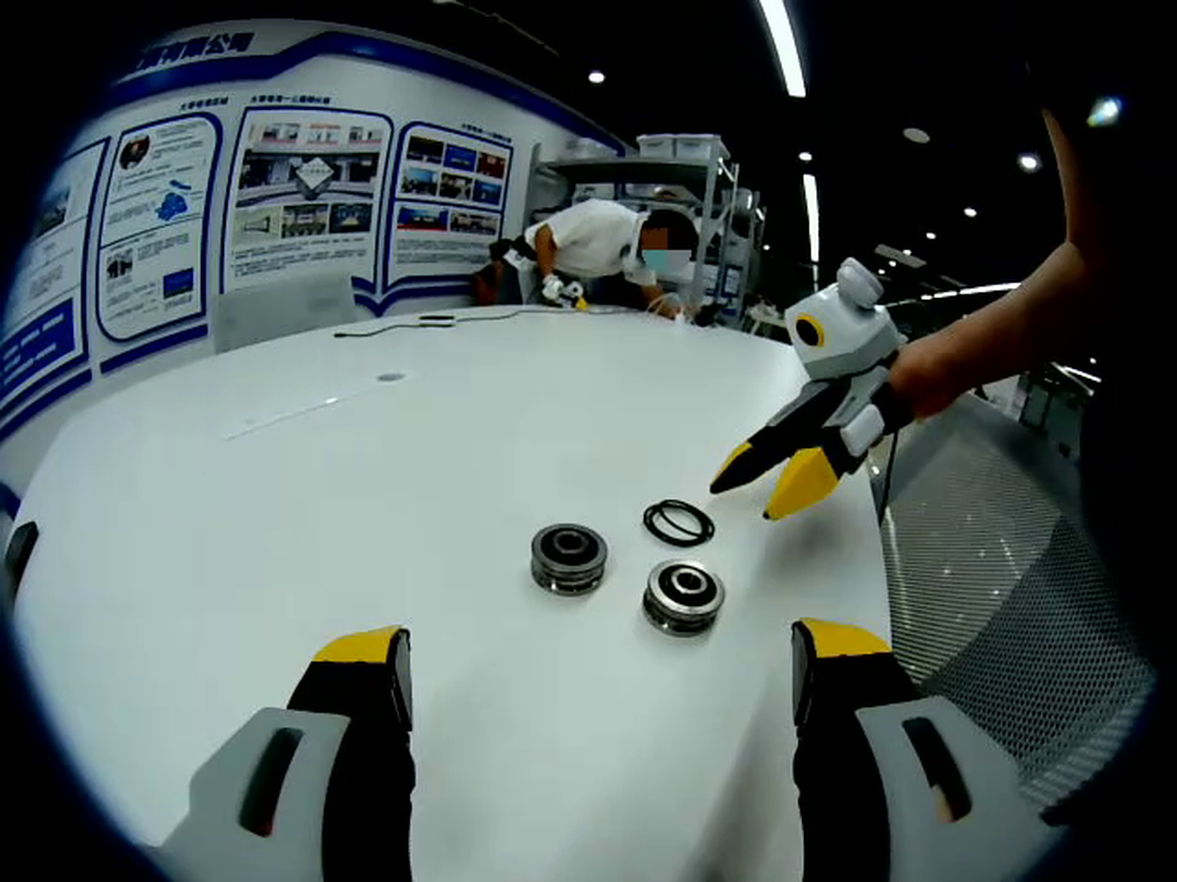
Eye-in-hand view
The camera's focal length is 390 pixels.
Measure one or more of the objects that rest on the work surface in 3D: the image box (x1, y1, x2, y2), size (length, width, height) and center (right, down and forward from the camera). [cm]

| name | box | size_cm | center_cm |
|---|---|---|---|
| metal bearing pulley | [644, 560, 725, 636] | [3.9, 3.6, 2.1] | [4.9, 8.3, 18.7] |
| metal bearing pulley | [531, 524, 607, 595] | [3.8, 3.7, 2.1] | [-1.1, 6.6, 20.8] |

